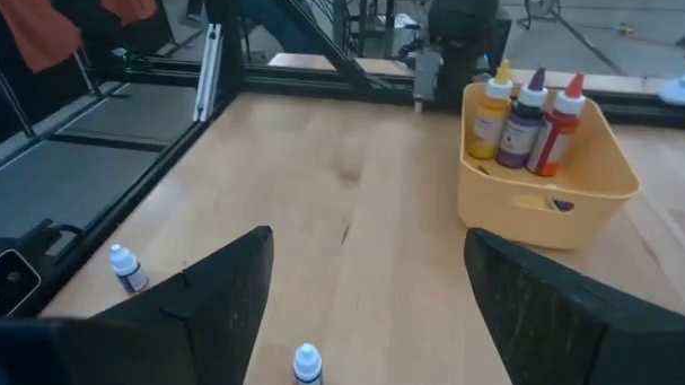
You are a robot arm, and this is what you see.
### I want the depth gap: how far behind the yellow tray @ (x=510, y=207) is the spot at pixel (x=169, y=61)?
Roughly 31.1 centimeters farther from the camera.

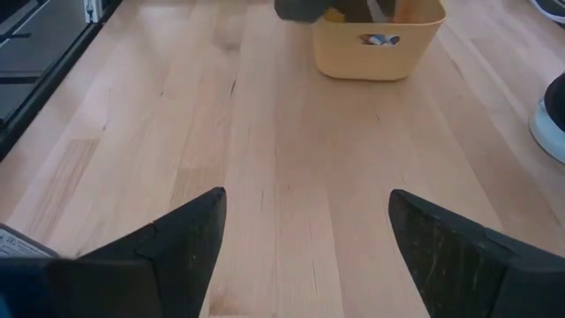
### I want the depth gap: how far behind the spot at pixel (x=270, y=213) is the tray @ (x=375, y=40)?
Roughly 6.3 centimeters farther from the camera.

